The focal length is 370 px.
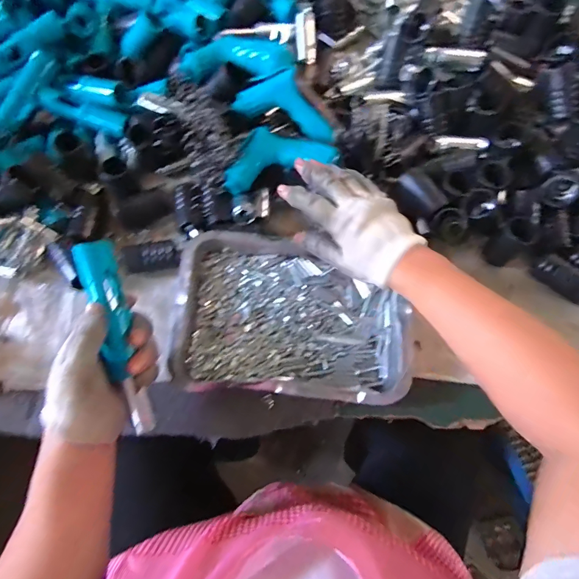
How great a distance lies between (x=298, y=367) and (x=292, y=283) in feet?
0.32

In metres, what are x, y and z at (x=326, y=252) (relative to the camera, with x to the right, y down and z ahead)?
(0.038, -0.038, 0.371)

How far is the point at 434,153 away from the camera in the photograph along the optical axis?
0.46 meters

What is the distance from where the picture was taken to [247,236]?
43.9 cm

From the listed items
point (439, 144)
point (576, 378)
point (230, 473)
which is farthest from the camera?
point (230, 473)

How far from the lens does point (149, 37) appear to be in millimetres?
495

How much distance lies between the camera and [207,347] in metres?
0.41

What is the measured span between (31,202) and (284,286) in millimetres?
318

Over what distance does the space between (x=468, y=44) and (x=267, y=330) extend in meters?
0.50

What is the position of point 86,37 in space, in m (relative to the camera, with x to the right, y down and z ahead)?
(-0.279, -0.347, 0.507)

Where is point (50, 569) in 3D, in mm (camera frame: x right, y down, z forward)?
(-203, 238, 313)

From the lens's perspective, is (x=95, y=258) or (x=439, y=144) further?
(x=439, y=144)

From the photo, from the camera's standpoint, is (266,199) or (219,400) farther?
(266,199)

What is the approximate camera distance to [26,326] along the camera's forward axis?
42.4cm

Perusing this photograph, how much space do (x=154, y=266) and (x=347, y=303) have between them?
0.23 m

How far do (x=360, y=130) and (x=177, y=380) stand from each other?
35.1cm

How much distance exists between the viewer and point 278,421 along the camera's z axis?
39.6 centimetres

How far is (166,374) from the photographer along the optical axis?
39.0 cm

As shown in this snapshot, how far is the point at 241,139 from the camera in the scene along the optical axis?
454 millimetres

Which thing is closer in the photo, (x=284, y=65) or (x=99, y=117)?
(x=284, y=65)

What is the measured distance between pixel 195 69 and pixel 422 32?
0.30 meters

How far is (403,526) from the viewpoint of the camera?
465 mm

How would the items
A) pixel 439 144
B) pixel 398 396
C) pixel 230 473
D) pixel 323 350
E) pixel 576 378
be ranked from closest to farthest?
pixel 576 378 → pixel 398 396 → pixel 323 350 → pixel 439 144 → pixel 230 473
